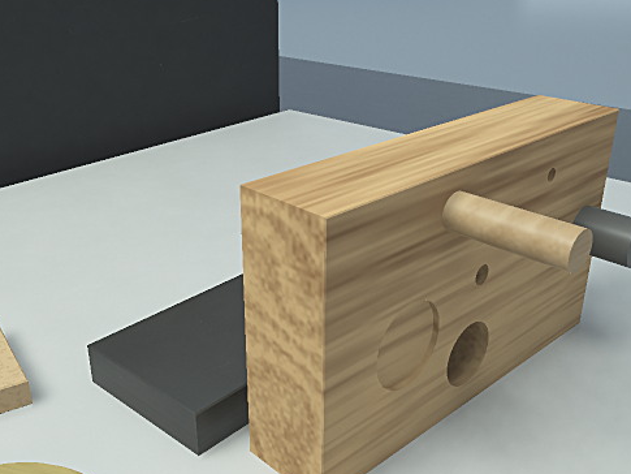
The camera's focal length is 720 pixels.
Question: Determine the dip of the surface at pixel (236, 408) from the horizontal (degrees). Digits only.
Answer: 90

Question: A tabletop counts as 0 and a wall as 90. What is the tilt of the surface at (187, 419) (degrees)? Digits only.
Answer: 89

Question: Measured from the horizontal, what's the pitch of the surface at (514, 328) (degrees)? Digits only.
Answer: 90

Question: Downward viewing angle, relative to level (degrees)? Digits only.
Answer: 24

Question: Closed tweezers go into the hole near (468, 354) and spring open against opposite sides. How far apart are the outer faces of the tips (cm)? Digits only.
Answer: 3

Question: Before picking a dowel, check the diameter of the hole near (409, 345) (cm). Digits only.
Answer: 4

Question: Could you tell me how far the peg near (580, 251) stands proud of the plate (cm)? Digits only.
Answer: 5

